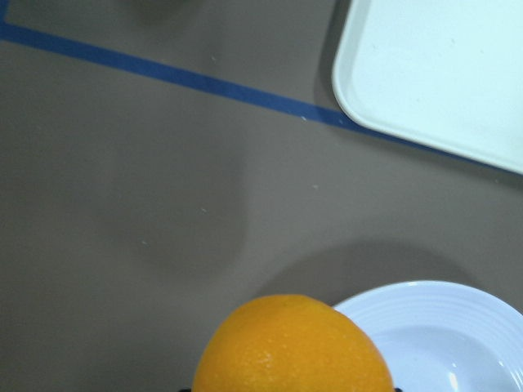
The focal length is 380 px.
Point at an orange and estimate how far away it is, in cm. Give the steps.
Pixel: (286, 342)
Endpoints: (208, 343), (373, 343)
Span in pixels = 373 - 208 = 165 px
Real span: about 6.7 cm
Distance = focal length * real span / span in pixels = 380 * 6.7 / 165 = 15.4 cm
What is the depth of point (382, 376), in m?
0.14
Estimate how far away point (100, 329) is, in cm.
23.3
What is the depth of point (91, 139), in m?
0.23
